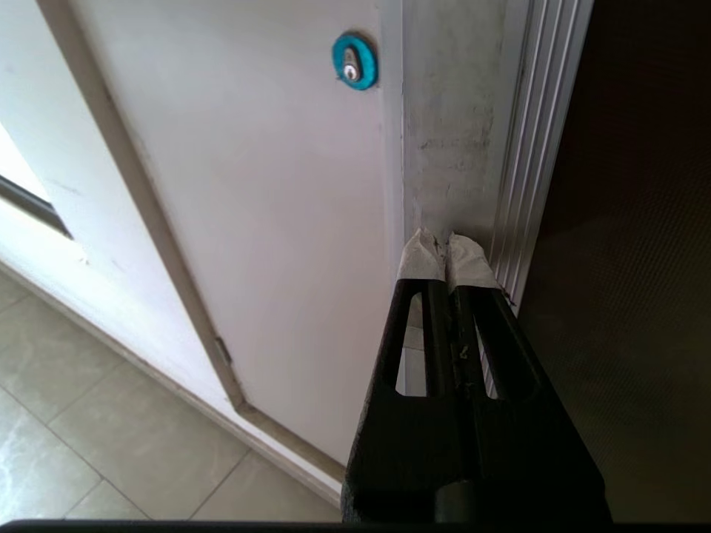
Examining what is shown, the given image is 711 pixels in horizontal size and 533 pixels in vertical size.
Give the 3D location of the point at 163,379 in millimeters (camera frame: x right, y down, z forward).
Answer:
(-604, 358, 1583)

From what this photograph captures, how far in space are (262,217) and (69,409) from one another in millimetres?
1307

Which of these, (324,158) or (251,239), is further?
(251,239)

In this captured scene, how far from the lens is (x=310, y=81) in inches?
18.74

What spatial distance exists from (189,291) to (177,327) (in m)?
0.189

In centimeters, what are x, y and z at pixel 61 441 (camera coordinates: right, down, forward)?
(-88.1, 52.9, 153.0)

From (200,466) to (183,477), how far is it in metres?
0.051

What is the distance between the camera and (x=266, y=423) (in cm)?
130.5

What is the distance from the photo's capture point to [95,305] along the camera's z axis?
1.544 meters

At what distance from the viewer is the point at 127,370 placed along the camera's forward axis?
1.696 m

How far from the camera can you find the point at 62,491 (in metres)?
1.416

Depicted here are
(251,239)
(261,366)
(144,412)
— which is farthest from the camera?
(144,412)

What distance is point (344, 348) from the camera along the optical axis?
2.608ft

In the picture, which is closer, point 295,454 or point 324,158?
point 324,158

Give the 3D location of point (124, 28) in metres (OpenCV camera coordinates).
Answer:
(-0.282, -0.293, 0.615)

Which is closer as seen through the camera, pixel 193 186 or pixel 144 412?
pixel 193 186

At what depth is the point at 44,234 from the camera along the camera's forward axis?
56.21 inches

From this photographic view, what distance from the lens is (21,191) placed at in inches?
58.69

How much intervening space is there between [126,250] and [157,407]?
29.03 inches

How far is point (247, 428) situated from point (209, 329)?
415mm

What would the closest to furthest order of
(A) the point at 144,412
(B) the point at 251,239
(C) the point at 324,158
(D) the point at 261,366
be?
(C) the point at 324,158 → (B) the point at 251,239 → (D) the point at 261,366 → (A) the point at 144,412

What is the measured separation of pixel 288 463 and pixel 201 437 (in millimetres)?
324

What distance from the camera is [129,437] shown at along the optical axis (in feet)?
4.965
